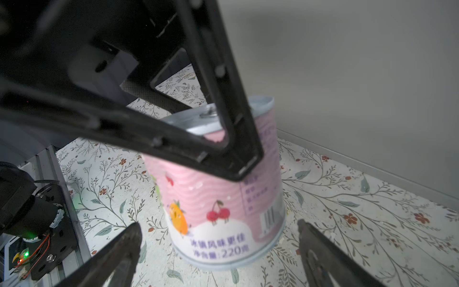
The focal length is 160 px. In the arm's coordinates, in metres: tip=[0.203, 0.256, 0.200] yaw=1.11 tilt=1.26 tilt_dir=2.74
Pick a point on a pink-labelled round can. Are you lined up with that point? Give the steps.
Pink-labelled round can: at (218, 198)
Spot straight below the gripper: (219, 231)
Offset right in the image ≈ 0.007 m
Offset up in the image ≈ -0.002 m
Image right, in the arm's axes = (cos(yaw), sin(yaw)) = (cos(1.11), sin(1.11)) = (0.445, 0.896)
Image up, in the arm's axes = (-sin(yaw), cos(yaw)) = (-0.896, 0.445)
Move = offset right × image right + offset up × image up = 0.007 × (0.445, 0.896) + (-0.002) × (-0.896, 0.445) = (0.005, 0.005) m
New position = tip + move = (0.203, 0.256) + (0.005, 0.005) = (0.208, 0.261) m
Distance to move = √(0.005² + 0.005²) = 0.007 m
Lined up (within 0.02 m)? 0.007 < 0.02, so yes
